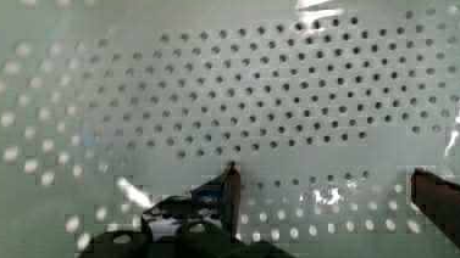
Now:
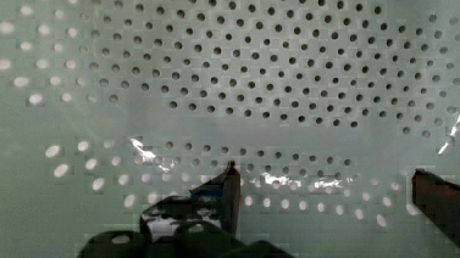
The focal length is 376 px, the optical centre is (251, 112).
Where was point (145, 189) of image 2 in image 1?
out of view
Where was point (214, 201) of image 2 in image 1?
on the gripper
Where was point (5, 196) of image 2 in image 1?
out of view
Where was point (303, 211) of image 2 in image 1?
out of view
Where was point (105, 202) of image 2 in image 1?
out of view
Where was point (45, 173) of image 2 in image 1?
out of view
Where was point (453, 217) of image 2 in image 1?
on the gripper
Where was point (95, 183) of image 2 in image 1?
out of view
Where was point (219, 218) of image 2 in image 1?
on the gripper
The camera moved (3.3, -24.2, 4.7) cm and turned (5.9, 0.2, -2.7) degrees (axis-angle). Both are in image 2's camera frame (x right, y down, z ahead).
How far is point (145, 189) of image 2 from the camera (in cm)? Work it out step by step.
In image 1: out of view, so can't triangulate
Estimated depth ≈ 17.6 cm
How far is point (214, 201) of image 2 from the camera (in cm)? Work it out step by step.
In image 1: it moves with the camera, so can't triangulate
Estimated depth ≈ 12.3 cm
